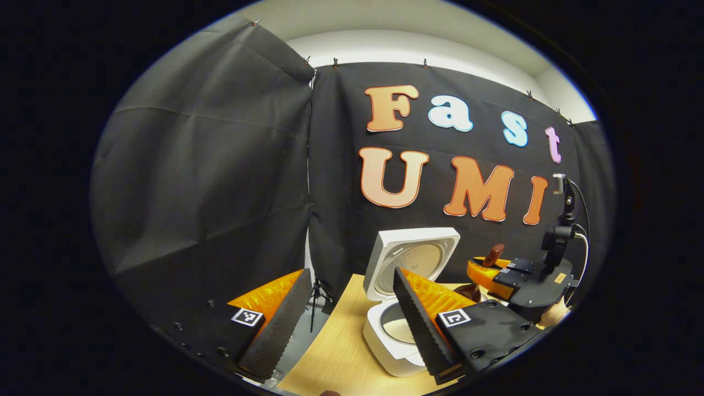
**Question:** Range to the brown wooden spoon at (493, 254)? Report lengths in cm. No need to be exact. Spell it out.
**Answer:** Eighteen centimetres.

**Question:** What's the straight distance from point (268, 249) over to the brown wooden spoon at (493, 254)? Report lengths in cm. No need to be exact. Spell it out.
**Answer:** Seventy-four centimetres.

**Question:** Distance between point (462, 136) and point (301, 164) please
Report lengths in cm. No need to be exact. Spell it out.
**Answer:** Eighty-one centimetres.

